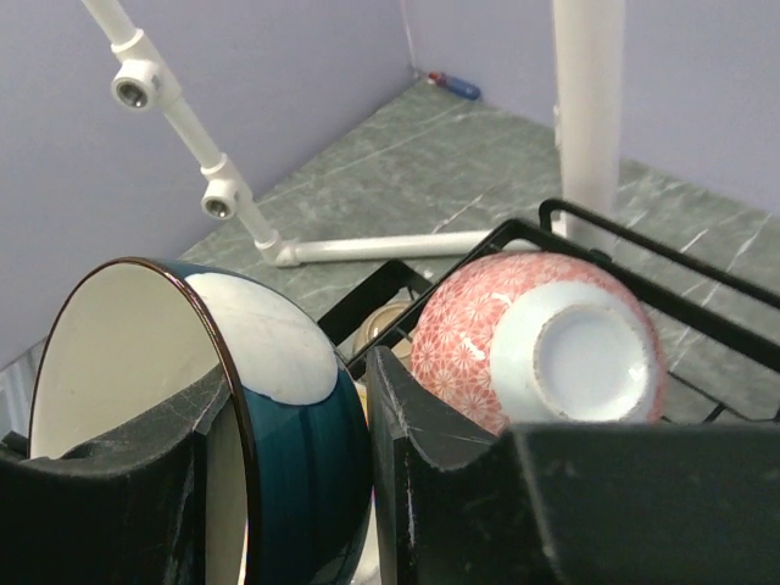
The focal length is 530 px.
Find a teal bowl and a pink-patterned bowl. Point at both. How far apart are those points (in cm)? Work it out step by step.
Teal bowl: pixel (166, 323), depth ~ 16.5 cm
Pink-patterned bowl: pixel (535, 347), depth ~ 19.9 cm
Difference across the image ~ 12.8 cm
Depth difference = 19.9 - 16.5 = 3.4 cm
Total distance = sqrt(difference across the image**2 + depth difference**2) = sqrt(12.8**2 + 3.4**2) = 13.2 cm
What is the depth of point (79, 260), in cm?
73.7
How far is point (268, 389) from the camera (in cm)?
10.7
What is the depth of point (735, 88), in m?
0.478
